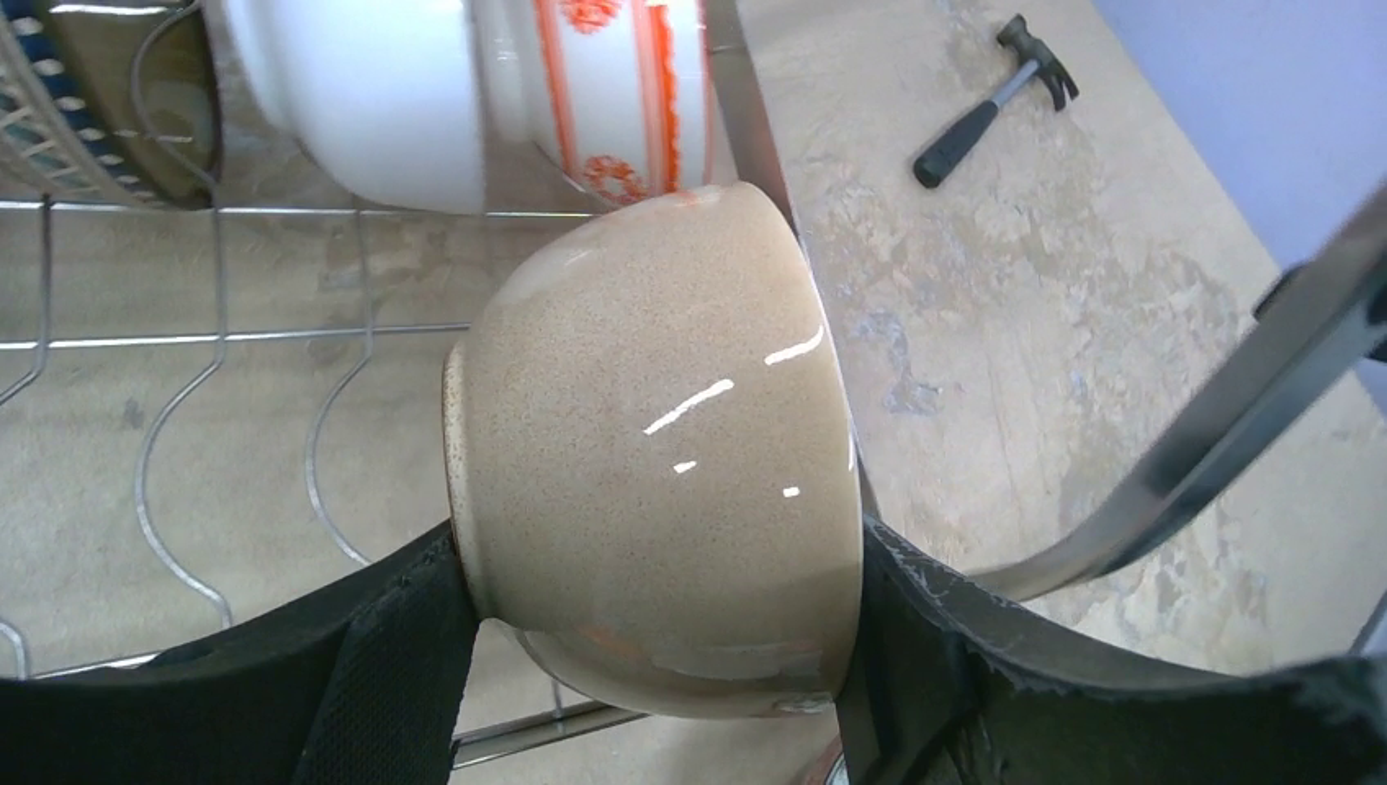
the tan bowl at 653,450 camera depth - 101 millimeters
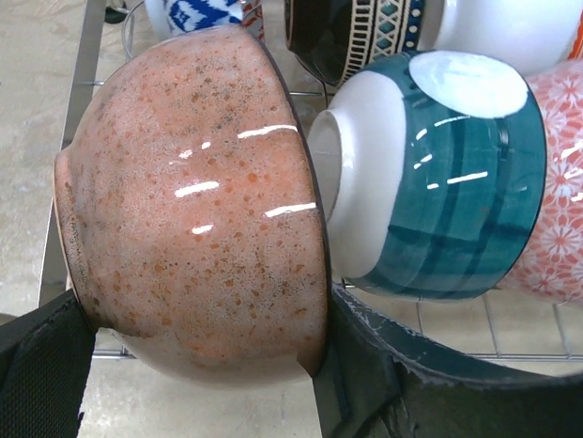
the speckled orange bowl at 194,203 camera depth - 92 millimeters
